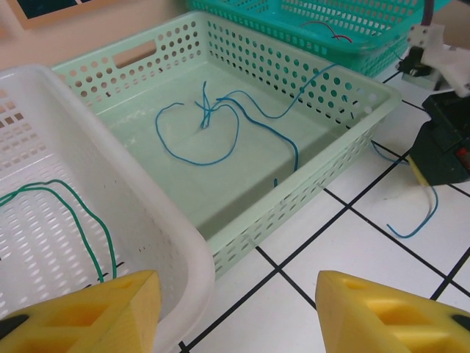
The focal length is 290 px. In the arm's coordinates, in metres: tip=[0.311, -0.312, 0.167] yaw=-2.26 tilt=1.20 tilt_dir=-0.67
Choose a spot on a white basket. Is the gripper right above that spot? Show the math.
White basket: pixel (53, 139)
Where the gripper would land: below the image
Error right in the image ≈ -0.229 m
Error up in the image ≈ 0.232 m
Image right, in the arm's axes = (cos(yaw), sin(yaw)) = (cos(-2.26), sin(-2.26)) = (-0.636, -0.772)
Image up, in the arm's axes = (-sin(yaw), cos(yaw)) = (0.772, -0.636)
Move = error right * image right + error up * image up = -0.229 * (-0.636, -0.772) + 0.232 * (0.772, -0.636) = (0.325, 0.029) m
Goal = tip + move = (0.311, -0.312) + (0.325, 0.029) = (0.636, -0.283) m
Length of the move = sqrt(0.325^2 + 0.029^2) = 0.326 m
Lined up (within 0.02 m)? 0.326 >= 0.02, so no
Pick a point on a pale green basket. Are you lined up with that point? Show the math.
Pale green basket: pixel (229, 198)
Where the gripper would land: below the image
Error right in the image ≈ -0.014 m
Error up in the image ≈ 0.154 m
Image right, in the arm's axes = (cos(yaw), sin(yaw)) = (cos(-2.26), sin(-2.26)) = (-0.636, -0.772)
Image up, in the arm's axes = (-sin(yaw), cos(yaw)) = (0.772, -0.636)
Move = error right * image right + error up * image up = -0.014 * (-0.636, -0.772) + 0.154 * (0.772, -0.636) = (0.128, -0.087) m
Goal = tip + move = (0.311, -0.312) + (0.128, -0.087) = (0.439, -0.399) m
Length of the move = sqrt(0.128^2 + (-0.087)^2) = 0.155 m
Lined up (within 0.02 m)? 0.155 >= 0.02, so no
